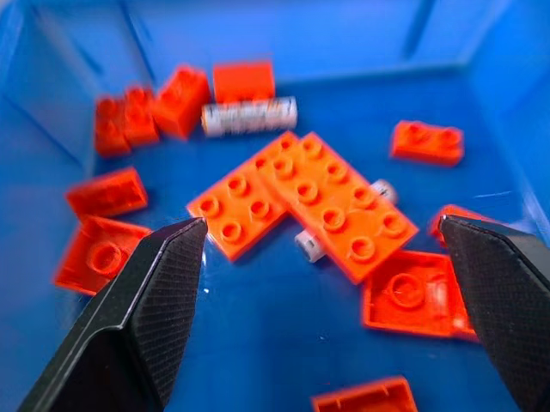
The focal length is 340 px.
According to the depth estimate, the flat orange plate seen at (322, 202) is 0.14 metres from the camera.
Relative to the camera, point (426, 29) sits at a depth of 0.18 metres.
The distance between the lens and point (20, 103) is 0.14 metres.
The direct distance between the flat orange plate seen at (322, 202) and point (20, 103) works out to 0.13 metres.
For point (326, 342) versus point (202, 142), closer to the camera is point (326, 342).
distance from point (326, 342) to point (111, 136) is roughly 0.15 metres
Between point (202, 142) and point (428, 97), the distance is 0.13 metres.
